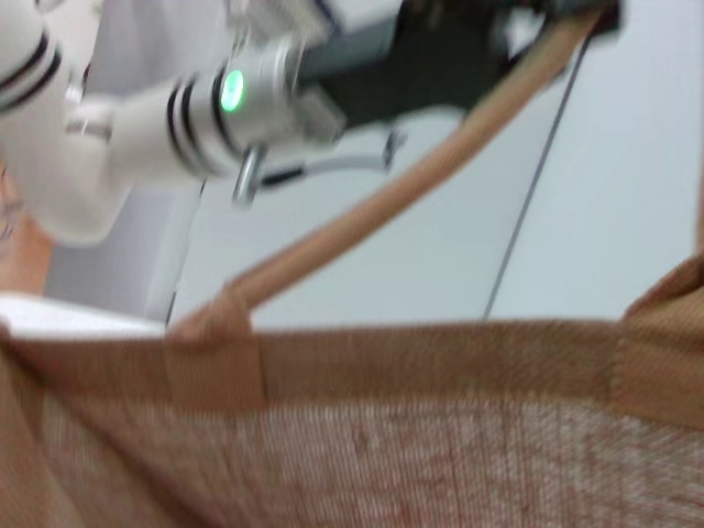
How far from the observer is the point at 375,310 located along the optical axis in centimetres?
79.8

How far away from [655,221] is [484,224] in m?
0.18

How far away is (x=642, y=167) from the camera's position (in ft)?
2.20

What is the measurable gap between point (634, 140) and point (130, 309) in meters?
0.62

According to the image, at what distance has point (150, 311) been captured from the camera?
824mm

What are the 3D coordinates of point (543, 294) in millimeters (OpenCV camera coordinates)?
(204, 32, 737)

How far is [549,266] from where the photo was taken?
0.73 m

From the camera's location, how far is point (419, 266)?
0.79 meters

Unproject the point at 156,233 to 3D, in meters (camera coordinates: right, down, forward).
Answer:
(-0.245, -0.039, 0.808)

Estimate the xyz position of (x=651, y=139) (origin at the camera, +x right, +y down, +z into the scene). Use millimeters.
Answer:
(289, -125, 666)

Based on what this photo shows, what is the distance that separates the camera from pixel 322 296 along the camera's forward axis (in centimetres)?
79.7

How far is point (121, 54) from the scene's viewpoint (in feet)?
2.99

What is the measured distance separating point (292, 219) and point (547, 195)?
296mm

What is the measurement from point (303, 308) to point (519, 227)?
27.1 centimetres

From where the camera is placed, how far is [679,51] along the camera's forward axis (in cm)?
66.1

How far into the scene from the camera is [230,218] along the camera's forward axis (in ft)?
2.67

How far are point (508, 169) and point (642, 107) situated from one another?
15.2 centimetres

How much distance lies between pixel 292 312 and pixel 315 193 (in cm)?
14.7
